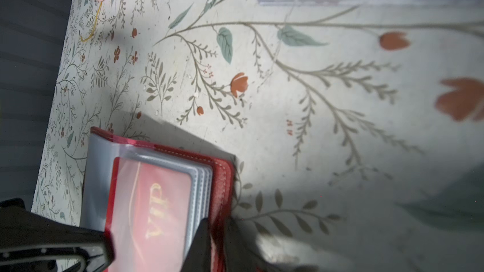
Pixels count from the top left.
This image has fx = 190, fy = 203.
1. State the distance between the gripper fingertips and the red VIP card near [149, 195]. I need it in cm.
Around 4 centimetres.
